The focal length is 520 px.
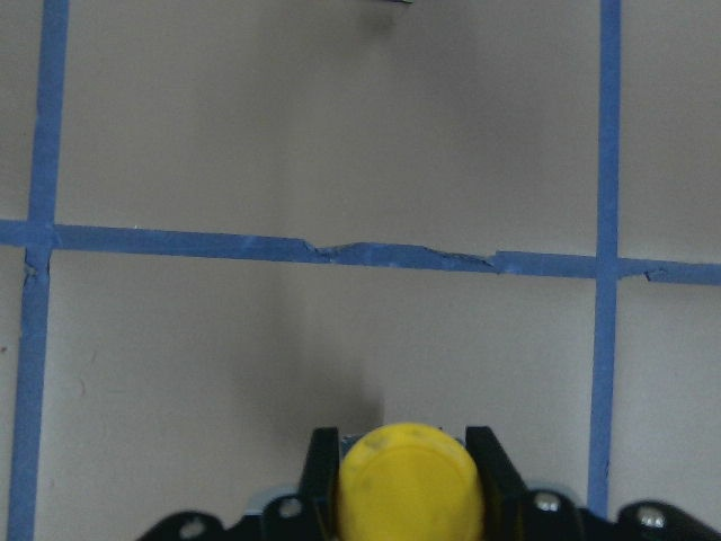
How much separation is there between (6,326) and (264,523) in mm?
158

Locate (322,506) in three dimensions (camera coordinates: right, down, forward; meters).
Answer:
(-0.009, 0.054, 0.119)

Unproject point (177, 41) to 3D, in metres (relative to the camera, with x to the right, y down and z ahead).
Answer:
(-0.076, -0.094, 0.214)

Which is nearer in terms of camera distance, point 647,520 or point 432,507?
point 647,520

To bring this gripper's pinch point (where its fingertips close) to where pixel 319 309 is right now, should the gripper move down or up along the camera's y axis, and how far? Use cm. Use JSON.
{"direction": "up", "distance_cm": 4.1}

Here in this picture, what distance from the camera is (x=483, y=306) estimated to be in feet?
0.74

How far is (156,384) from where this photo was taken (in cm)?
21.1

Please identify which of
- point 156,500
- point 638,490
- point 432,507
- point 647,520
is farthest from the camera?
point 638,490

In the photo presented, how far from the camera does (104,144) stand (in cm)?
21.0

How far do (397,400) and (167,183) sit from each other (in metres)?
0.13

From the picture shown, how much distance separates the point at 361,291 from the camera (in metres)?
0.22

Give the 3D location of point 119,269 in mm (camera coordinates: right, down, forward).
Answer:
(-97, 0, 210)

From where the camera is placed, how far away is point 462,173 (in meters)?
0.23

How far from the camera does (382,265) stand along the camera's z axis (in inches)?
8.74

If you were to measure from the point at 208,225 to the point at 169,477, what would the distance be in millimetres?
103

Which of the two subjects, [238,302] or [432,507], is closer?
[432,507]

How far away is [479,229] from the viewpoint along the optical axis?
227 millimetres

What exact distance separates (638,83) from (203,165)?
0.20 metres

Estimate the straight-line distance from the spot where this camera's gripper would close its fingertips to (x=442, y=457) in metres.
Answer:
0.03

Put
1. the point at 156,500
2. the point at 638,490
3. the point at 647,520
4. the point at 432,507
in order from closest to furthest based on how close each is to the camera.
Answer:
the point at 647,520
the point at 432,507
the point at 156,500
the point at 638,490

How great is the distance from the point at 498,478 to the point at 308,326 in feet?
0.36

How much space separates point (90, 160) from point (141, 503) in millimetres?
139

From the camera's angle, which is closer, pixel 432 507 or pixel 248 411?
pixel 432 507

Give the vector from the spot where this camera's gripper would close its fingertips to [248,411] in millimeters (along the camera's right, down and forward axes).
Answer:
(-59, 0, 55)

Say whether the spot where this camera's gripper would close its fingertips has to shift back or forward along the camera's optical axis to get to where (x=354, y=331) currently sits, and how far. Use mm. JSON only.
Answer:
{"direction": "forward", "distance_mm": 60}

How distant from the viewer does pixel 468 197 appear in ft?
0.74

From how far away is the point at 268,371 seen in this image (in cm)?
21.6
